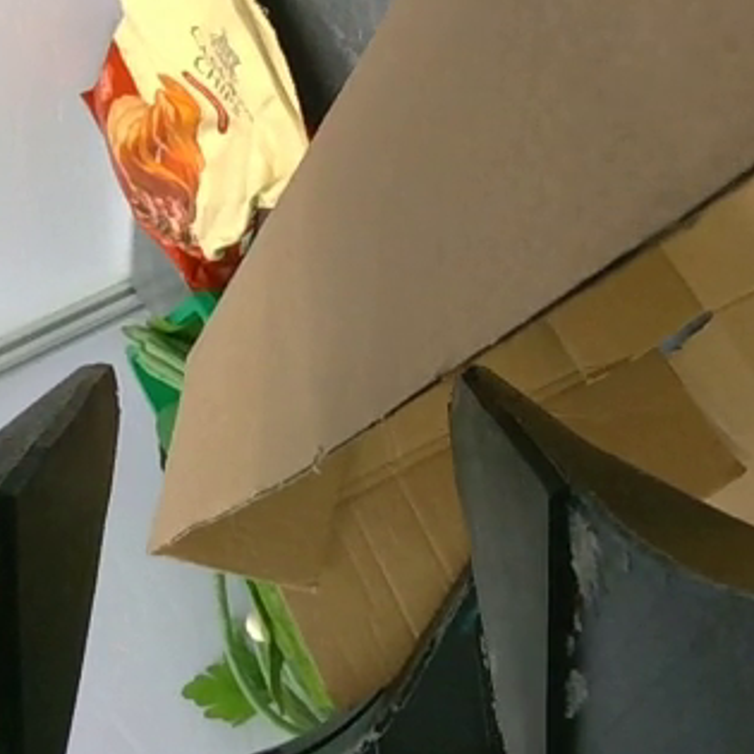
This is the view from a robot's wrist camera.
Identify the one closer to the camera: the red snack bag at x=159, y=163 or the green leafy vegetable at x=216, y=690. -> red snack bag
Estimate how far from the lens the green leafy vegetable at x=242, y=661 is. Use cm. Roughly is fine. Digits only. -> 75
